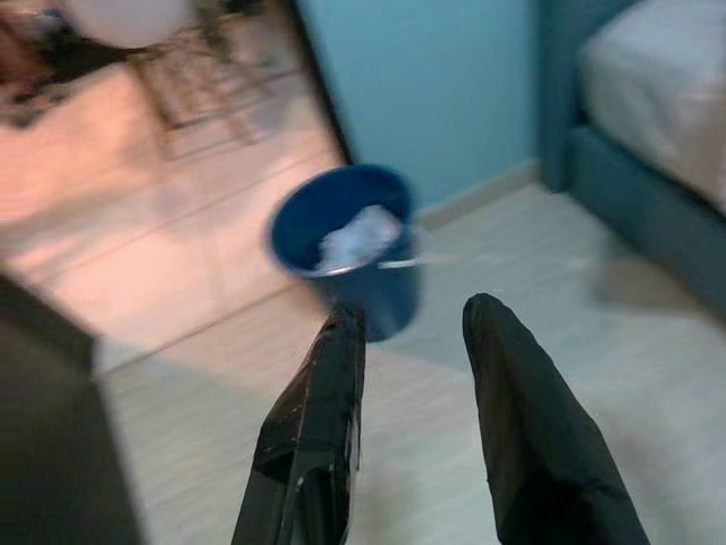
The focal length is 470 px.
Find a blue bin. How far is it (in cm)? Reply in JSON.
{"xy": [379, 286], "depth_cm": 83.7}
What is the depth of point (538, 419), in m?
0.068
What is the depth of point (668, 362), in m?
0.832
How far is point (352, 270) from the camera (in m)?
0.788
